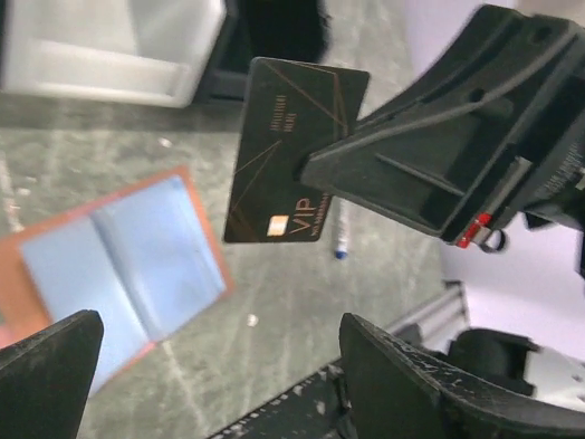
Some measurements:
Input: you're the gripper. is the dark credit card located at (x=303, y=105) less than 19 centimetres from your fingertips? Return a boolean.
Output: True
